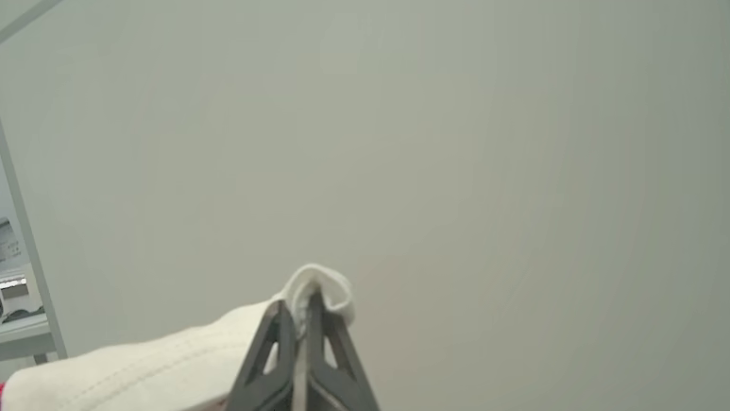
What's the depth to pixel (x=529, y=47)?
Looks like 19.3 inches.

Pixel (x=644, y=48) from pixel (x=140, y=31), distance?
Best guess: 22.0 inches.

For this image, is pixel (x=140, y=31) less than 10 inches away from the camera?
no

